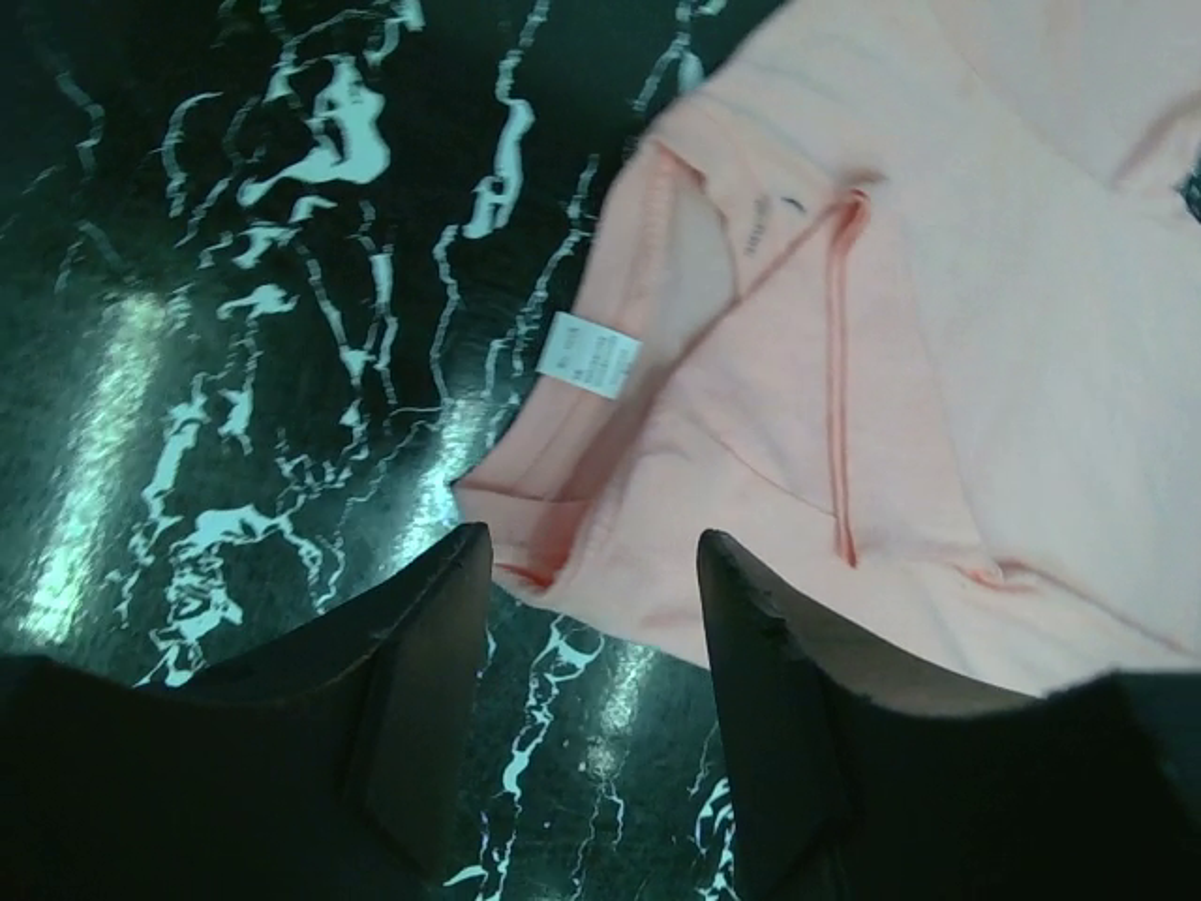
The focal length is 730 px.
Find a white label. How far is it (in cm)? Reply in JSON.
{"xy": [586, 355], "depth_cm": 28.3}
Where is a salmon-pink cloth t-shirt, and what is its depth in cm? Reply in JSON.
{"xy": [897, 254], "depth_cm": 33.7}
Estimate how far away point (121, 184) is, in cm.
22.3
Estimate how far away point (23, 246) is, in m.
0.217
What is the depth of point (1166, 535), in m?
0.451
